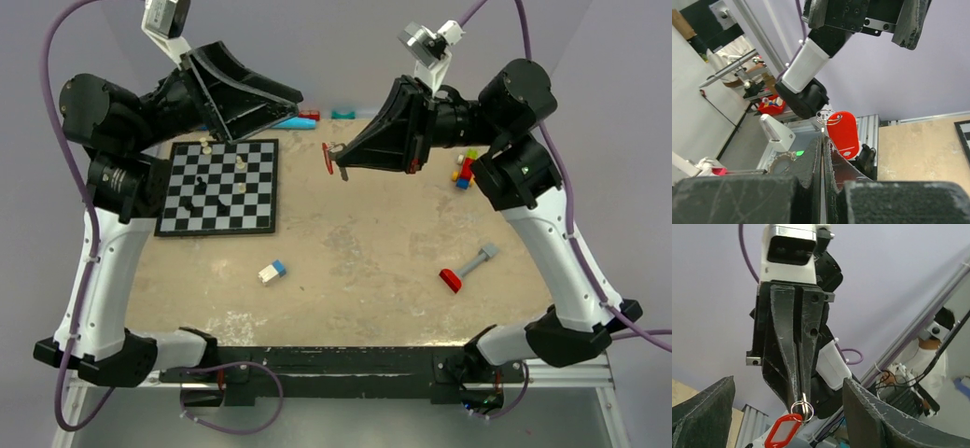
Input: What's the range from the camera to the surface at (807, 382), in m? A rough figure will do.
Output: About 0.23 metres
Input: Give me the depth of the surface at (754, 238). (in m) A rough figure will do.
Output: About 0.74 metres
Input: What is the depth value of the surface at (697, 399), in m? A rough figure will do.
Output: About 0.10 metres
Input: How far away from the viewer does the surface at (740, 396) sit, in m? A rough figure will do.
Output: About 0.97 metres
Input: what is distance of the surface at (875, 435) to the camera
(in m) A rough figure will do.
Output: About 0.09 metres
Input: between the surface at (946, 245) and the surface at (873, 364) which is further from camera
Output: The surface at (873, 364)
